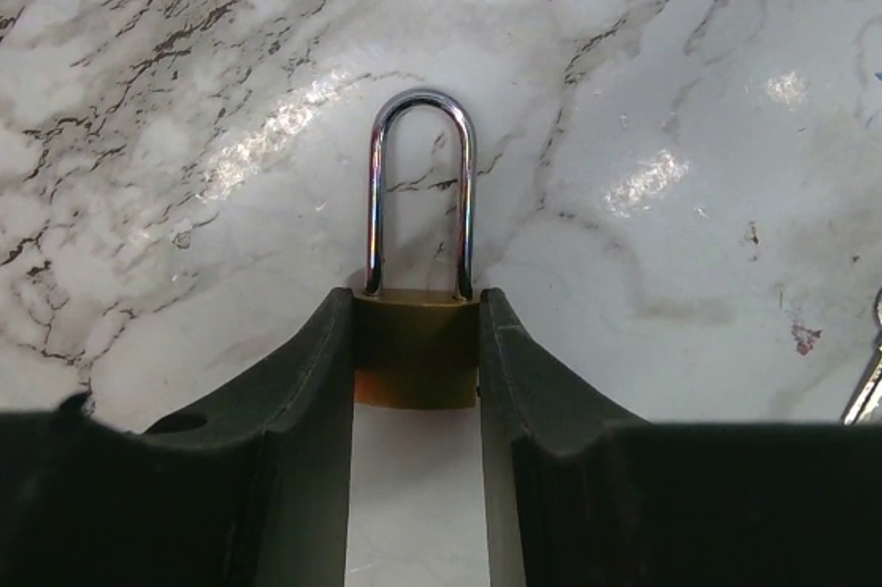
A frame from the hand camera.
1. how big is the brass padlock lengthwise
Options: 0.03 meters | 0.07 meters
0.07 meters
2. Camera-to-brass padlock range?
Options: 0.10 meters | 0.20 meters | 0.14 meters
0.14 meters
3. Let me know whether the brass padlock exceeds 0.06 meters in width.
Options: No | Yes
No
